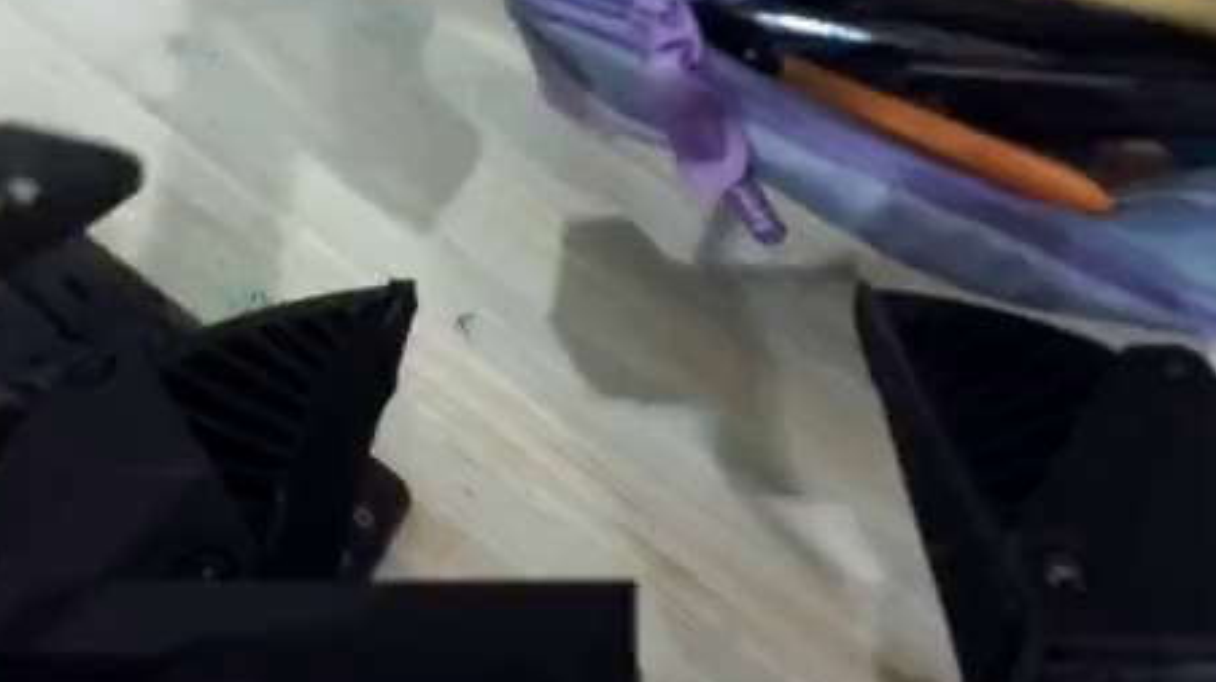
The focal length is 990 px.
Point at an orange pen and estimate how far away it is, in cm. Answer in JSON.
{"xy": [1034, 176], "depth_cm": 22.9}
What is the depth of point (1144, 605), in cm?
10.6
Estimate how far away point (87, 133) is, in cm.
38.7
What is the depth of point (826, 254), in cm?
30.2
